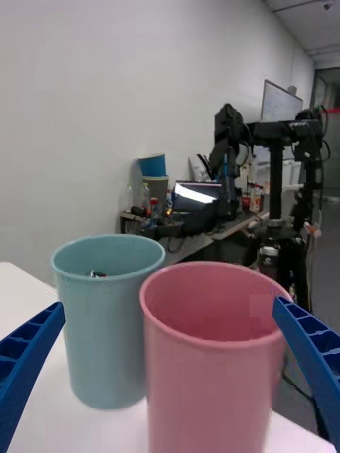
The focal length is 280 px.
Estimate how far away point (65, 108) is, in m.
1.498
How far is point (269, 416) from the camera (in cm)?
29.2
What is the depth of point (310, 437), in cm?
37.5
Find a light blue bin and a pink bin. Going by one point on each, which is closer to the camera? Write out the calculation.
Light blue bin: at (106, 325), depth ≈ 35.7 cm
Pink bin: at (208, 354), depth ≈ 23.2 cm
Depths: 23.2 < 35.7
Closer: pink bin
